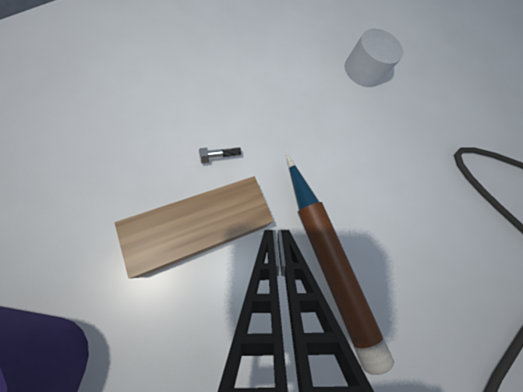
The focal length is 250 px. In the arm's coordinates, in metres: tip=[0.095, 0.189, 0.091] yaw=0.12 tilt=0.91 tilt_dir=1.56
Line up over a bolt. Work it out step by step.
Bolt: at (218, 154)
Spot straight below the gripper: (264, 241)
Error right in the image ≈ -0.029 m
Error up in the image ≈ 0.053 m
Image right, in the arm's axes = (cos(yaw), sin(yaw)) = (cos(0.12), sin(0.12)) = (0.993, 0.120)
Image up, in the arm's axes = (-sin(yaw), cos(yaw)) = (-0.120, 0.993)
Move = error right × image right + error up × image up = -0.029 × (0.993, 0.120) + 0.053 × (-0.120, 0.993) = (-0.035, 0.049) m
Goal = tip + move = (0.095, 0.189) + (-0.035, 0.049) = (0.060, 0.238) m
Length of the move = √((-0.035)² + 0.049²) = 0.060 m
Lined up to begin with (within 0.02 m)? 0.060 ≥ 0.02, so no
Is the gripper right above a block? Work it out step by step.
Block: at (191, 226)
Spot straight below the gripper: (264, 241)
Error right in the image ≈ -0.041 m
Error up in the image ≈ 0.005 m
Image right, in the arm's axes = (cos(yaw), sin(yaw)) = (cos(0.12), sin(0.12)) = (0.993, 0.120)
Image up, in the arm's axes = (-sin(yaw), cos(yaw)) = (-0.120, 0.993)
Move = error right × image right + error up × image up = -0.041 × (0.993, 0.120) + 0.005 × (-0.120, 0.993) = (-0.041, 0.000) m
Goal = tip + move = (0.095, 0.189) + (-0.041, 0.000) = (0.054, 0.189) m
Length of the move = √((-0.041)² + 0.000²) = 0.041 m
Lined up (within 0.02 m)? 0.041 ≥ 0.02, so no
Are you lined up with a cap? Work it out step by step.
Cap: at (373, 58)
Spot straight below the gripper: (264, 241)
Error right in the image ≈ 0.080 m
Error up in the image ≈ 0.129 m
Image right, in the arm's axes = (cos(yaw), sin(yaw)) = (cos(0.12), sin(0.12)) = (0.993, 0.120)
Image up, in the arm's axes = (-sin(yaw), cos(yaw)) = (-0.120, 0.993)
Move = error right × image right + error up × image up = 0.080 × (0.993, 0.120) + 0.129 × (-0.120, 0.993) = (0.064, 0.138) m
Goal = tip + move = (0.095, 0.189) + (0.064, 0.138) = (0.159, 0.327) m
Length of the move = √(0.064² + 0.138²) = 0.152 m
Lined up (within 0.02 m)? 0.152 ≥ 0.02, so no
